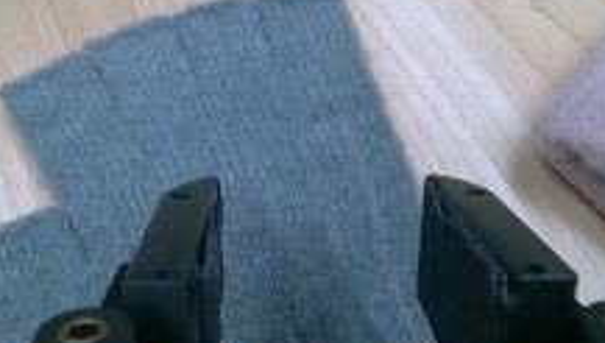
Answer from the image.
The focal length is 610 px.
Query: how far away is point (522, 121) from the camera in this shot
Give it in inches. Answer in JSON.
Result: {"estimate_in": 6.3}
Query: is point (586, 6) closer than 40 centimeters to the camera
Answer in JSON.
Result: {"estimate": true}
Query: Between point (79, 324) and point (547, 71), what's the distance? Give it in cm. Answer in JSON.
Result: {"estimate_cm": 14.1}
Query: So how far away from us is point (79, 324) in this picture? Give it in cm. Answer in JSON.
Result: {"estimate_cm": 6.6}
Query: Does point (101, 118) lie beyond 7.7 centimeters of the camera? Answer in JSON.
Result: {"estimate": true}
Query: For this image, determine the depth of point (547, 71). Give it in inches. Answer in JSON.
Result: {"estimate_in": 6.5}
